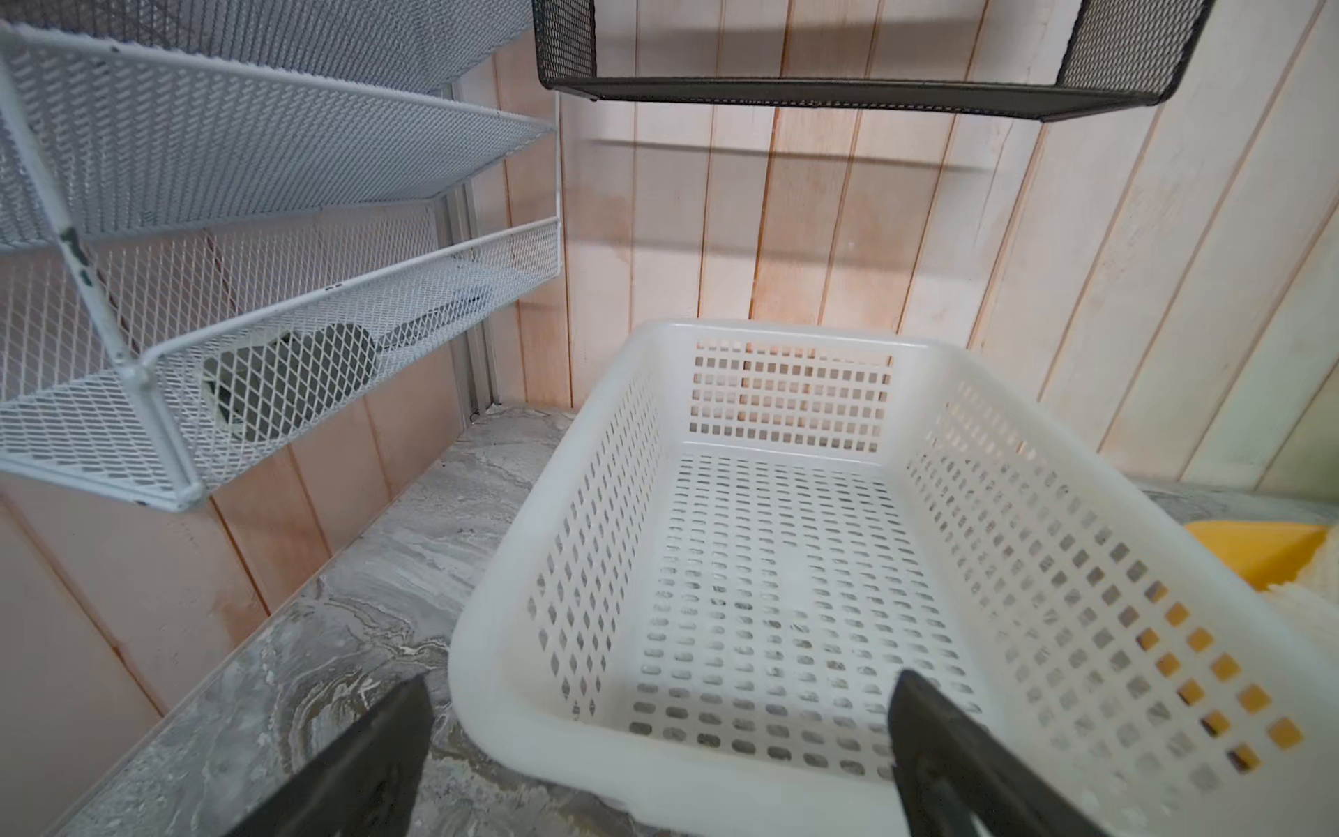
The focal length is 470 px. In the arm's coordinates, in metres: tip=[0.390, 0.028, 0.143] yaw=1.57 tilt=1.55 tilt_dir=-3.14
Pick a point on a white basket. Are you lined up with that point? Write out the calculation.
White basket: pixel (806, 513)
Going straight down, the gripper lands at: (654, 786)
Gap right in the picture ≈ 0.114 m
Gap up in the picture ≈ 0.222 m
Picture right, in the arm's axes = (cos(yaw), sin(yaw)) = (cos(1.57), sin(1.57)) = (0.001, 1.000)
Picture up, in the arm's axes = (-sin(yaw), cos(yaw)) = (-1.000, 0.001)
Move = gap right × picture right + gap up × picture up = 0.114 × (0.001, 1.000) + 0.222 × (-1.000, 0.001) = (-0.222, 0.114) m
New position = tip + move = (0.390, 0.028) + (-0.222, 0.114) = (0.168, 0.142) m
Length of the move = √((-0.222)² + 0.114²) = 0.250 m
Lined up (within 0.02 m)? 0.250 ≥ 0.02, so no
